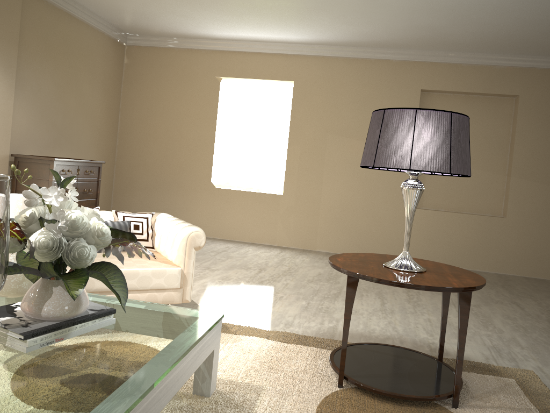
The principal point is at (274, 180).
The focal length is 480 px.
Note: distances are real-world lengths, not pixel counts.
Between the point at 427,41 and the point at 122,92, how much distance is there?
12.0 ft

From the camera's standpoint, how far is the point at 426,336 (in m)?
2.79

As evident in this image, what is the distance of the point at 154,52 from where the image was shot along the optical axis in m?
5.88

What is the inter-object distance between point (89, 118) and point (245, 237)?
2.24 meters

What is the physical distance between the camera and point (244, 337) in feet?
7.97

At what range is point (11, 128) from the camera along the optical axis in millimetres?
4086

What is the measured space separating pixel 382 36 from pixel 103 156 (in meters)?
3.47

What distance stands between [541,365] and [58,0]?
4852mm

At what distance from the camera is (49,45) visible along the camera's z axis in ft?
14.9

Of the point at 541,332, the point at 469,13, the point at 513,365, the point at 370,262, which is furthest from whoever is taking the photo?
the point at 469,13

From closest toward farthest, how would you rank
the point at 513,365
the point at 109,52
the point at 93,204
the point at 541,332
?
1. the point at 513,365
2. the point at 541,332
3. the point at 93,204
4. the point at 109,52

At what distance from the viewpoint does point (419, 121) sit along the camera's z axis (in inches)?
75.2

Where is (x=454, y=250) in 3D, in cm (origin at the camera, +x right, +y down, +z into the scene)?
(198, 77, 527)

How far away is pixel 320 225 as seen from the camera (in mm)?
5528

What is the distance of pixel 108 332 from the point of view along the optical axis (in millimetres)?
6911

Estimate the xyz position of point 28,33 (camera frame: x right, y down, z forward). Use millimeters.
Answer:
(-2207, -1324, 4263)

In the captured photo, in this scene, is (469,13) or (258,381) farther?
(469,13)

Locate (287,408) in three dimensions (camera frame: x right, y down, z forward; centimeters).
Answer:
(5, 84, 175)

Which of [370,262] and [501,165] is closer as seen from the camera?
[370,262]

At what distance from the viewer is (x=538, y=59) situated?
5.08m

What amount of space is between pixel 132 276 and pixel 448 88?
13.8 feet

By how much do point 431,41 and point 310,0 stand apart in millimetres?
1564

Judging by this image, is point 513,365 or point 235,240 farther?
point 235,240
